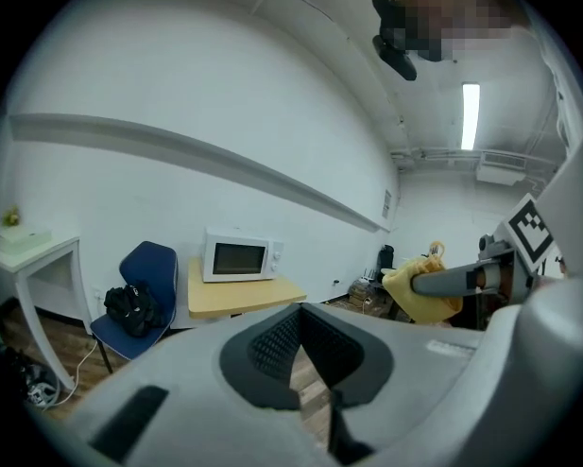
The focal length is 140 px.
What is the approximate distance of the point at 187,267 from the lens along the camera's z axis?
35.71 inches

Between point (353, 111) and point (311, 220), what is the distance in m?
1.688

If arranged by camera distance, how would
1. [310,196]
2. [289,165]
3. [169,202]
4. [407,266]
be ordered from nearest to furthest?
[407,266]
[169,202]
[289,165]
[310,196]

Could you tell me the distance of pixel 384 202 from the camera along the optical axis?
2495mm

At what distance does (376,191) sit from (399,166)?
69.03 inches

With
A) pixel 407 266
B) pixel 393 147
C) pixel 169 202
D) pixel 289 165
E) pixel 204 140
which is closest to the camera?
pixel 407 266

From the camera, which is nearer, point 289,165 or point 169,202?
point 169,202

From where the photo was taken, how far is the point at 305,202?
58.77 inches

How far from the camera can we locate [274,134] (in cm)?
97.2

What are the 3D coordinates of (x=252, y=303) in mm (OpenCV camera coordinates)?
(-176, 318, 595)

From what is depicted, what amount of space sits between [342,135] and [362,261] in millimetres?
2198

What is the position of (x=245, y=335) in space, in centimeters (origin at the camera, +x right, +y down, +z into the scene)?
(-2.5, 5.5, 6.5)

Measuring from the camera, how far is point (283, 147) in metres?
1.042

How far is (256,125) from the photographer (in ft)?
2.869

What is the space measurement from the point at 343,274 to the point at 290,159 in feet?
6.261

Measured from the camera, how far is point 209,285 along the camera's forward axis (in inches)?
24.93

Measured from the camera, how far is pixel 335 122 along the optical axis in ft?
4.418

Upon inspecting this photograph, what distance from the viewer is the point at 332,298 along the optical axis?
2136mm

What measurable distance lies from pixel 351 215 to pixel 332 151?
3.398 ft

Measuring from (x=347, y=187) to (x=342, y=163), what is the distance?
0.302m

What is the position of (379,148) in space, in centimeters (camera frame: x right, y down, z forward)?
(158.1, -154.5, 210.9)

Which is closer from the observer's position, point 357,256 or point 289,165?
point 289,165

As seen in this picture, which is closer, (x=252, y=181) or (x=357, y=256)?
(x=252, y=181)
